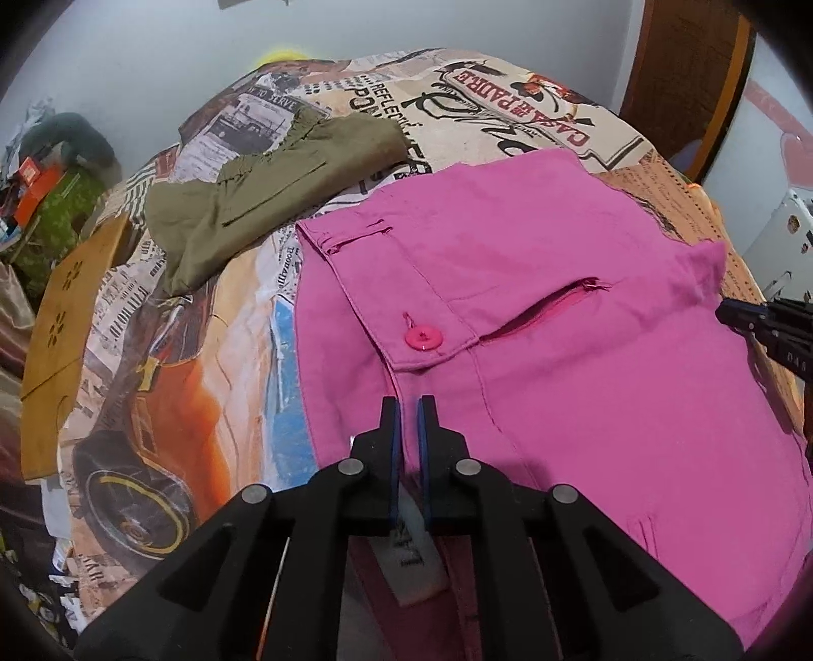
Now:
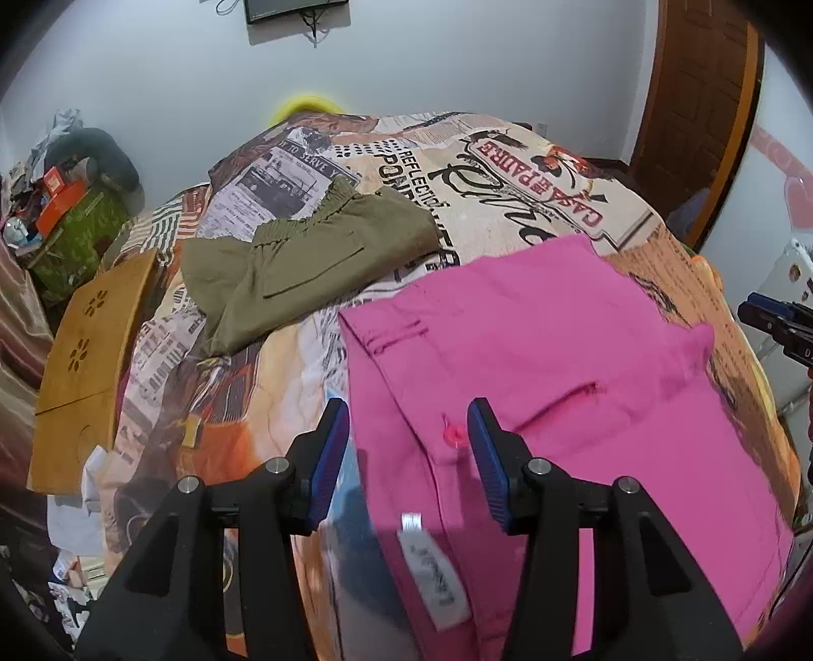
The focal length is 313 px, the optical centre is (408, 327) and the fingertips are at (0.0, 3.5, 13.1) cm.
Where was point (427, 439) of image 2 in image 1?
[384, 342]
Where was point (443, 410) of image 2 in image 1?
[405, 309]
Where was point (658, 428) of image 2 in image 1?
[670, 343]
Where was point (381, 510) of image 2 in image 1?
[327, 434]
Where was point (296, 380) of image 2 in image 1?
[250, 300]
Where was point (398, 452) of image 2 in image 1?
[350, 360]
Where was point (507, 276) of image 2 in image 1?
[485, 181]
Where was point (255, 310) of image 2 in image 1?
[214, 239]
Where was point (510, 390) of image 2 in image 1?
[492, 288]
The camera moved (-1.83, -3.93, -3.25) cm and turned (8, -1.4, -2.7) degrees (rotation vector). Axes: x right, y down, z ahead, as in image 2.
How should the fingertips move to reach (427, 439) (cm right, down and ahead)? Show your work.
Same point in image 1: (384, 342)
Lens distortion: too large to triangulate
Depth ~ 16.6 cm
Right of the camera ~ 1.0 cm
Down from the camera ~ 6.2 cm
Offset = (right, down, depth) - fingertips = (1.0, 6.2, 16.6) - (0.0, 3.5, 13.1) = (1.0, 2.7, 3.5) cm
Between the fingers? no
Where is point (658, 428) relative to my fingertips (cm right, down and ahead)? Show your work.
Same point in image 1: (670, 343)
Lens distortion: too large to triangulate
Depth ~ 16.7 cm
Right of the camera ~ 18.5 cm
Down from the camera ~ 7.5 cm
Offset = (right, down, depth) - fingertips = (18.5, 7.5, 16.7) - (0.0, 3.5, 13.1) = (18.5, 4.0, 3.6) cm
Between the fingers? no
